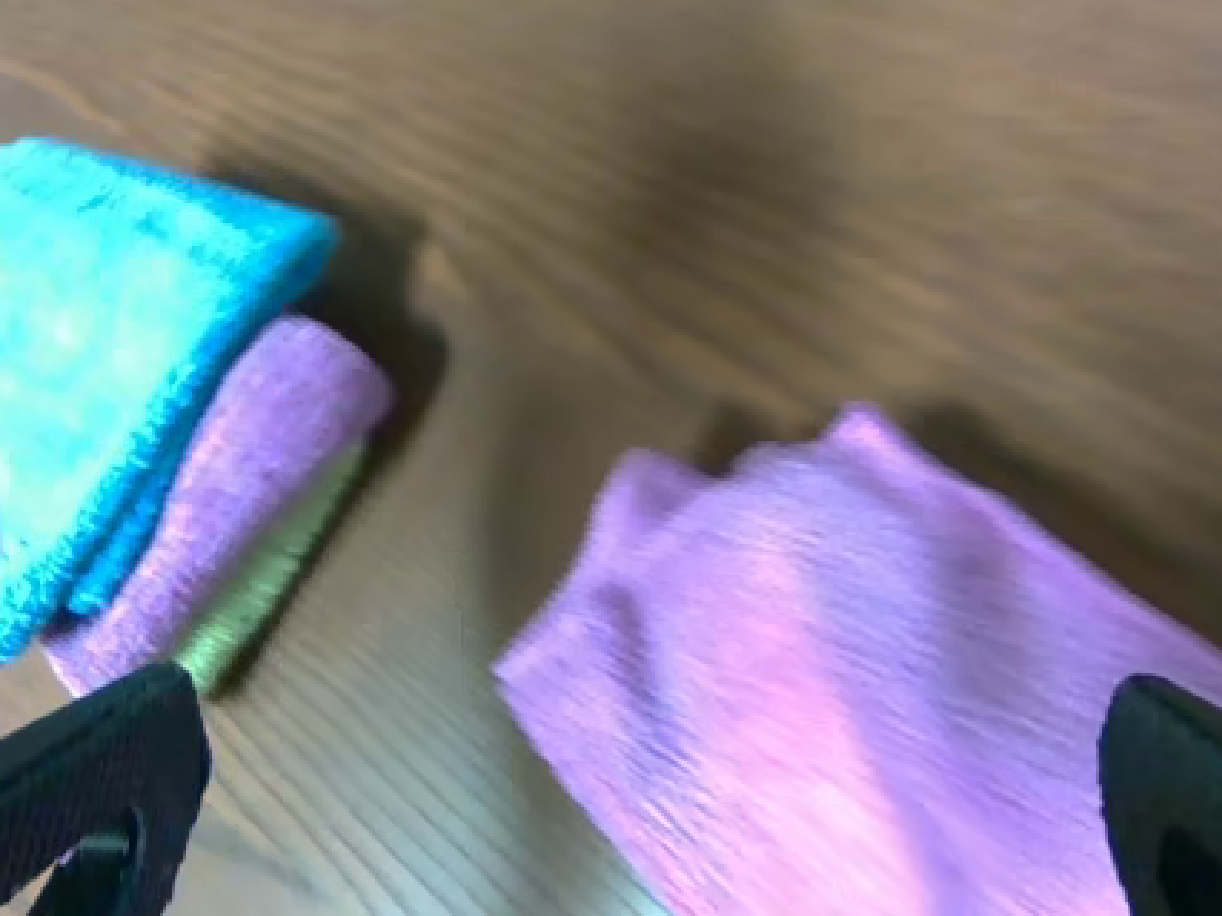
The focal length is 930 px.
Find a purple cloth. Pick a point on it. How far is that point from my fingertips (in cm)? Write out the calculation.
Where the fingertips would meet: at (639, 743), depth ≈ 9.5 cm
Purple cloth: at (301, 402), depth ≈ 28.1 cm
Forward = object depth − fingertip depth = 28.1 − 9.5 = 18.6 cm
Right of the fingertips ≈ -10.2 cm
Down from the fingertips ≈ -3.5 cm
Straight-line distance = √(forward² + right² + down²) = √(18.6² + (-10.2)² + (-3.5)²) = 21.5 cm
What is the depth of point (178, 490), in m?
0.277
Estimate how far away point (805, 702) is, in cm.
19.7
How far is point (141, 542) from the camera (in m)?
0.276
